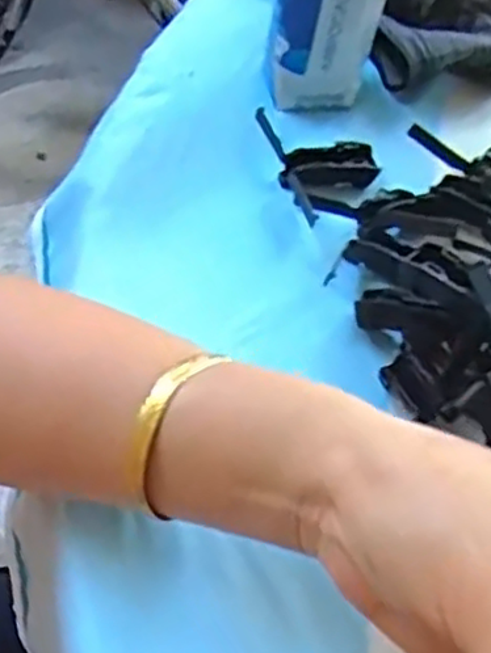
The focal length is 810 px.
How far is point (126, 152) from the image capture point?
1.327 feet

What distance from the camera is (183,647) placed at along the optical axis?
0.861 ft

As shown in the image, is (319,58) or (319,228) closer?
(319,228)

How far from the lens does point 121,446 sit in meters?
0.242

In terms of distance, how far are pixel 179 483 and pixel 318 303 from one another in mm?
150

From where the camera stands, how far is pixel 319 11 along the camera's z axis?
40.5 centimetres

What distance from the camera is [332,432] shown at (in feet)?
0.708

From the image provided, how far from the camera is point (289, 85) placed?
0.441 metres

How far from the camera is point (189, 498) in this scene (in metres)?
0.238

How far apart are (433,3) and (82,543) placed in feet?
1.223

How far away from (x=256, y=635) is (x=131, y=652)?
0.139ft

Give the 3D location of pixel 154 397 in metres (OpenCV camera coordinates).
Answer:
(-0.028, 0.022, 0.244)

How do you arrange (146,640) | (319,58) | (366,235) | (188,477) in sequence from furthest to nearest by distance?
(319,58) → (366,235) → (146,640) → (188,477)

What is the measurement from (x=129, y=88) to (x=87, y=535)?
268mm

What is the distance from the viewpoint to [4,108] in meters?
1.780

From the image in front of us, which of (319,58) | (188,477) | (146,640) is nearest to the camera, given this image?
(188,477)

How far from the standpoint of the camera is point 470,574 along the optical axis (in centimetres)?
17.8

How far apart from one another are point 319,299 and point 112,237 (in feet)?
0.332

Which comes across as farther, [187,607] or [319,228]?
[319,228]

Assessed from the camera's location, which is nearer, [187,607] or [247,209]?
[187,607]

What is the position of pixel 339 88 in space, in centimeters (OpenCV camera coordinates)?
(4.8, -12.6, 44.7)

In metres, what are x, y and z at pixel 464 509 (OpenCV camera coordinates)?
(0.049, 0.041, 0.187)

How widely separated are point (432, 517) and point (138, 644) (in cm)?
12.6
